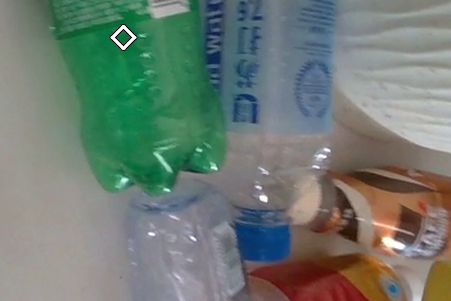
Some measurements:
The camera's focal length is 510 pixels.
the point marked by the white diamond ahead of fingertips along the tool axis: 4 in
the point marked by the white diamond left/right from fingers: Left 1 in
